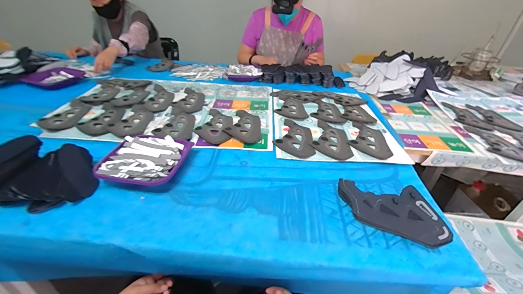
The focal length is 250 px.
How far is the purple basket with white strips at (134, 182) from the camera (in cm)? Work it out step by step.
Endpoints: (93, 173), (193, 143)
True size: about 25.4 cm
Apparent size = sqrt((193 - 93)^2 + (173 - 143)^2) = 104 px
Distance = focal length * true size / apparent size = 250 * 25.4 / 104 = 61.1 cm
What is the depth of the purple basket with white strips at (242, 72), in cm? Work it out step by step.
Endpoints: (225, 71), (262, 74)
True size: about 18.0 cm
Apparent size = sqrt((262 - 225)^2 + (74 - 71)^2) = 37 px
Distance = focal length * true size / apparent size = 250 * 18.0 / 37 = 121.6 cm
